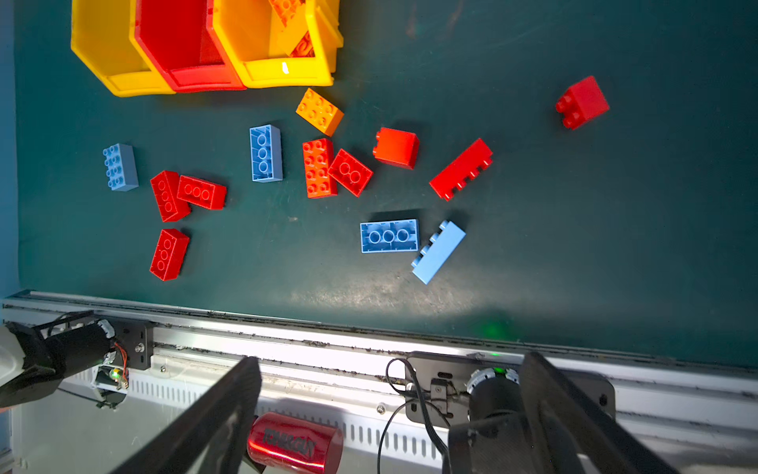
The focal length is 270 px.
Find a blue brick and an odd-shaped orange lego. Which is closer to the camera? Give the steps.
Blue brick: at (446, 241), depth ≈ 26.3 cm
Odd-shaped orange lego: at (317, 109), depth ≈ 31.6 cm
Compare the depths: 26.3 < 31.6
Closer: blue brick
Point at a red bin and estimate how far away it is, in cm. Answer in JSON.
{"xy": [196, 68], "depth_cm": 33.7}
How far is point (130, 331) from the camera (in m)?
0.411
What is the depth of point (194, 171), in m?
0.392
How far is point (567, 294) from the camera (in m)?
0.263
